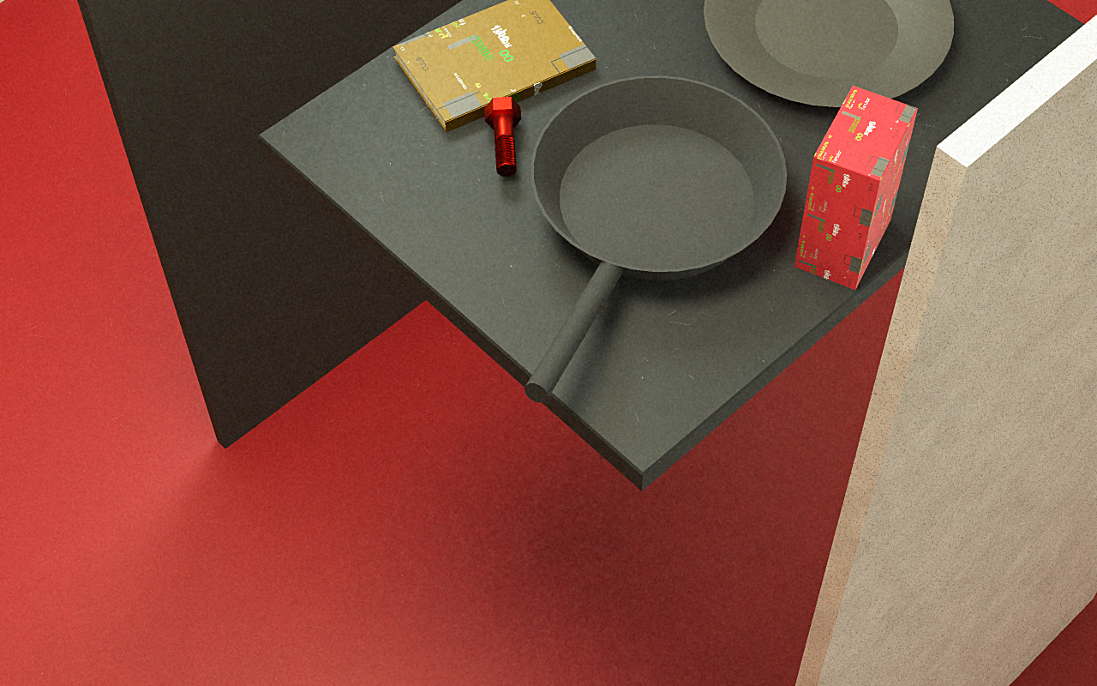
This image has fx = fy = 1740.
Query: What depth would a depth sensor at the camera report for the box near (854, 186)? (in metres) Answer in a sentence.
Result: The box near (854, 186) sits 1.49 meters from the camera.
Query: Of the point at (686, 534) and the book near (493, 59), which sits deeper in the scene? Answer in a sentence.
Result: Checking the point at (686, 534) against the book near (493, 59), the farther from the camera turns out to be the point at (686, 534).
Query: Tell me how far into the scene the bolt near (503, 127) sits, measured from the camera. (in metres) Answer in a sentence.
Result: The bolt near (503, 127) lies at roughly 1.69 meters from the camera.
